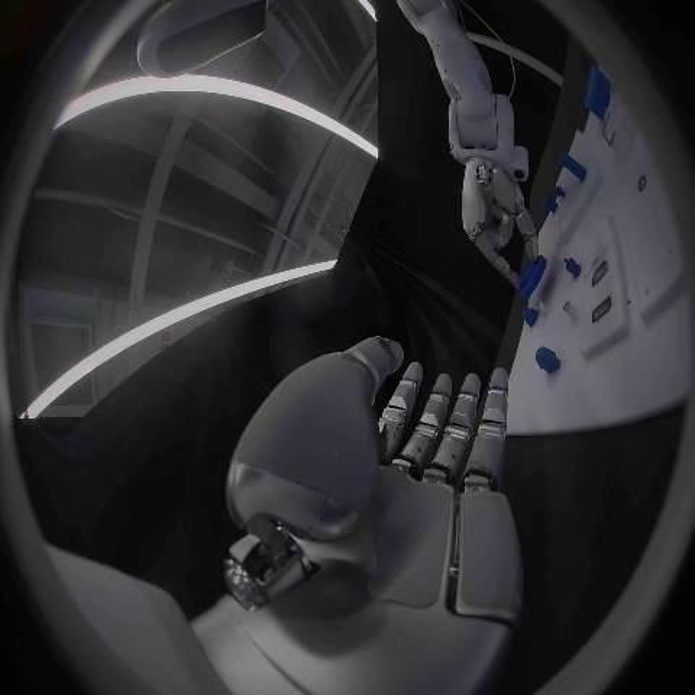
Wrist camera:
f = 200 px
more distant: the spot at pixel 175,351 or the spot at pixel 416,275	the spot at pixel 416,275
the spot at pixel 235,265 observed depth	225 cm
the spot at pixel 472,254 or the spot at pixel 309,171 farther away	the spot at pixel 309,171
